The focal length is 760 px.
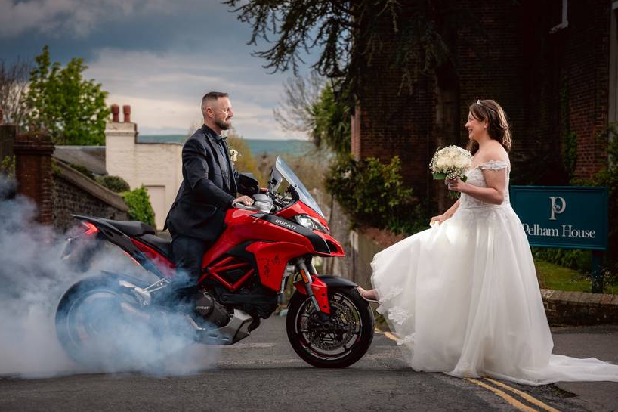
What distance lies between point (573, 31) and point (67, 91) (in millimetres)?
55427

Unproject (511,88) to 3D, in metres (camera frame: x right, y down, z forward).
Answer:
(5.60, -3.24, 21.12)

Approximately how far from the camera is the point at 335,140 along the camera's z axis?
30002mm

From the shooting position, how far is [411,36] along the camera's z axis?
15.9 m

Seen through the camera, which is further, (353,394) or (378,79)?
(378,79)

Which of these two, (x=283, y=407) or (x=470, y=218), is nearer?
(x=283, y=407)

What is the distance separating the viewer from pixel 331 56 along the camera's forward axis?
17.8 meters

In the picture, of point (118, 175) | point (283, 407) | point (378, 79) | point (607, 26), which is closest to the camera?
point (283, 407)

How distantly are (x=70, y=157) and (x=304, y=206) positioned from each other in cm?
4111

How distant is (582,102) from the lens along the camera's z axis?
17151mm

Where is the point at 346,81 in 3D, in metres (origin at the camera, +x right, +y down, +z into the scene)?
(0.88, -2.92, 17.83)

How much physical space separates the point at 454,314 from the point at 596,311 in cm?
391

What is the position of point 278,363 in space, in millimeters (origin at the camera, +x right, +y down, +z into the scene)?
(-295, 1517, 7336)

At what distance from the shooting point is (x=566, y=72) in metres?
18.2

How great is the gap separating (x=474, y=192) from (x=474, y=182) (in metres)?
0.18

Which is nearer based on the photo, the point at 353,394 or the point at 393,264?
the point at 353,394

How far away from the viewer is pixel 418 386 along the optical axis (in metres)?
5.69

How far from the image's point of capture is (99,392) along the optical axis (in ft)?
17.9

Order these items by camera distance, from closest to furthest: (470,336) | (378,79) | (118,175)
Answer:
1. (470,336)
2. (378,79)
3. (118,175)

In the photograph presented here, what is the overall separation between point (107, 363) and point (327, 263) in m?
25.5

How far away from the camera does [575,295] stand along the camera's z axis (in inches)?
388

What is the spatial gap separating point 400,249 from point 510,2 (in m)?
16.1

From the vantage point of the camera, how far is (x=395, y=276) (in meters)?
6.70
